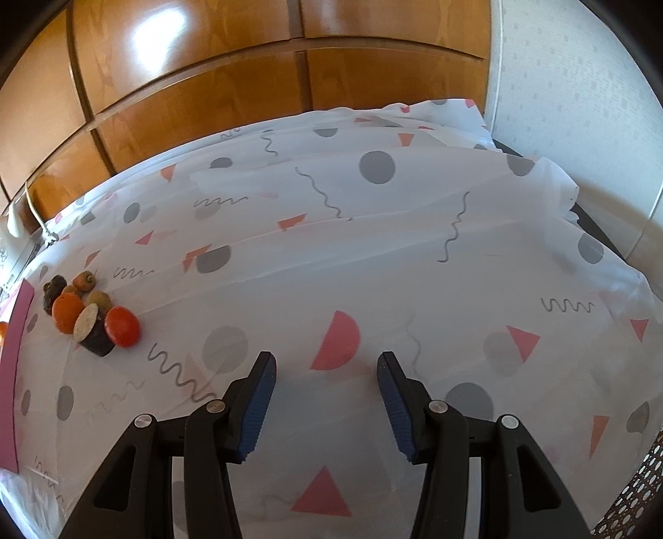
Of the point at (453,234) and the point at (270,200), which has the smaller depth?
Answer:
the point at (453,234)
How far into the scene is the cloth-covered table located at (414,248), counting from the camera?
Answer:
~17.3 cm
how far away is the point at (380,297) from the camera in this shot
Answer:
~15.1 cm
Please tell me whether the point at (407,432) or the point at (325,311) is farther from the camera.
Answer:
the point at (325,311)
